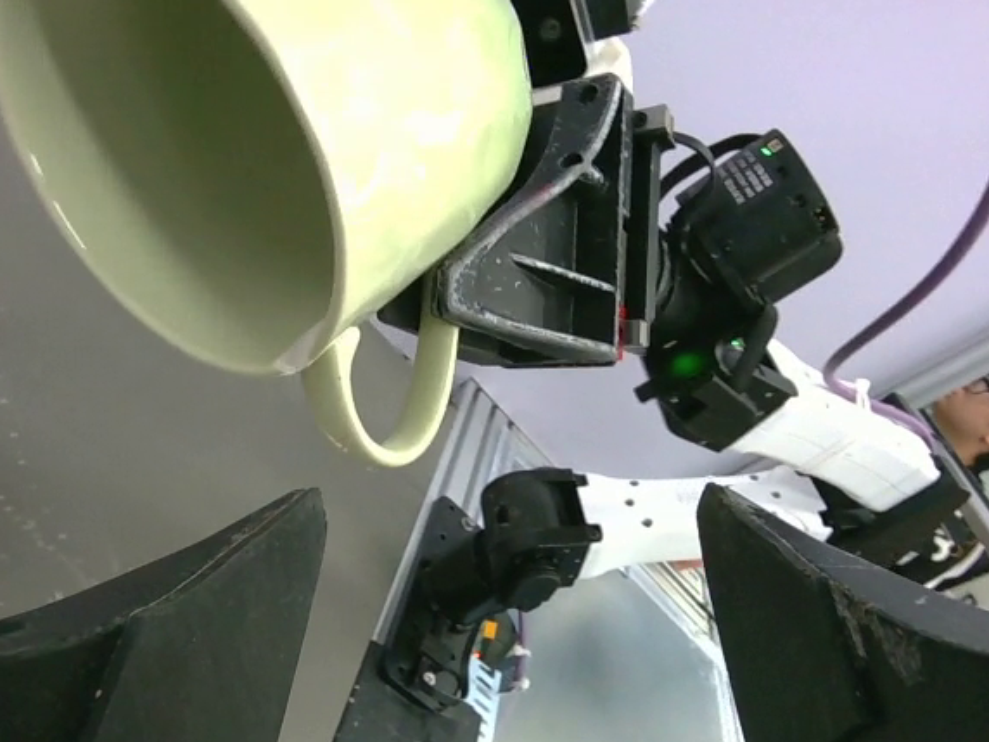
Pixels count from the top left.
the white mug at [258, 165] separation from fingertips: 108 millimeters
